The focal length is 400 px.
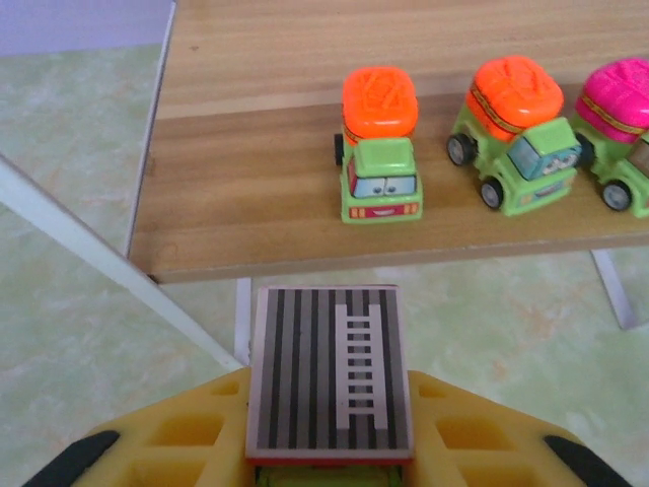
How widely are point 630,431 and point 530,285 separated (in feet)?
0.358

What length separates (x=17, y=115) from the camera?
42.0cm

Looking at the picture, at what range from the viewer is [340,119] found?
17.9cm

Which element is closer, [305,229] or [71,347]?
[305,229]

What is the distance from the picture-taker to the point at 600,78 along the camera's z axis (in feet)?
0.459

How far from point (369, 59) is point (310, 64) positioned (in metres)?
0.029

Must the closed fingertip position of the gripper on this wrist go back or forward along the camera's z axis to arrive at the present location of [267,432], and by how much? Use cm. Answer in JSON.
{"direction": "back", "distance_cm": 3.3}

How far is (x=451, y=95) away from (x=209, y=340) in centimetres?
17.3

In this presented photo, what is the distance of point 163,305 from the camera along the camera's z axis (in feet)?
0.552

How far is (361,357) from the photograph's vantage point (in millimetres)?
67

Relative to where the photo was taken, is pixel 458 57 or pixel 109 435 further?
pixel 458 57

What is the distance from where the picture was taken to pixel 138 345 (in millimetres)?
300

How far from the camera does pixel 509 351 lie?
0.929 feet

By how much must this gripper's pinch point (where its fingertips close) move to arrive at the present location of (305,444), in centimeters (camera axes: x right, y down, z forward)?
(-0.4, 0.1, -3.4)

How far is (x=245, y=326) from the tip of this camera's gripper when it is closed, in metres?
0.217

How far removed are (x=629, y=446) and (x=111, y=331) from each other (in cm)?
36.9

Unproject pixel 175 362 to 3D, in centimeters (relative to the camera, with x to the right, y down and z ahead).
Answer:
(-11.0, 8.8, 29.3)

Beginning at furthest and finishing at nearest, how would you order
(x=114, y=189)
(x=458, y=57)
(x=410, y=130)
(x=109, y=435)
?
(x=114, y=189) > (x=458, y=57) > (x=410, y=130) > (x=109, y=435)

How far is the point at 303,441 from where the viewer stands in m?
0.062

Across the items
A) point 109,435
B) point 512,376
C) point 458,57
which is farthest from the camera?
point 512,376

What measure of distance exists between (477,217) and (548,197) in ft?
0.083

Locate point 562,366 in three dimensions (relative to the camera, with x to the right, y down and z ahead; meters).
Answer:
(0.167, 0.086, 0.277)

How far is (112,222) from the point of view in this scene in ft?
1.153

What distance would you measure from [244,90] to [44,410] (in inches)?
10.55

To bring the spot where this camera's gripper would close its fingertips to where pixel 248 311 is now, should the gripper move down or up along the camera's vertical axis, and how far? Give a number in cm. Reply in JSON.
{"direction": "down", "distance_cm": 2.3}

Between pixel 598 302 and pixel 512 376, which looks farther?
pixel 598 302

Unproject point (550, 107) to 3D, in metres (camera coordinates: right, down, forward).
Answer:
(0.074, -0.045, 0.130)
